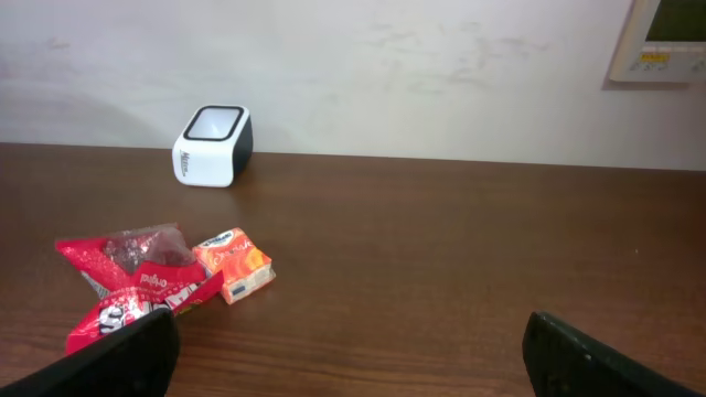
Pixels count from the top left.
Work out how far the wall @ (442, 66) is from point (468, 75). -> Somewhere around 4.2cm.
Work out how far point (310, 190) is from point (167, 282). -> Somewhere around 25.7cm.
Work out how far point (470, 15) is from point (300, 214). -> Somewhere around 37.3cm.
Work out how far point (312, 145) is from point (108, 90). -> Somewhere around 36.6cm.
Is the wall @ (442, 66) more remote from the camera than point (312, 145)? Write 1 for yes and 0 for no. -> 0
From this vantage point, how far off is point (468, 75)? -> Depth: 55.2cm.
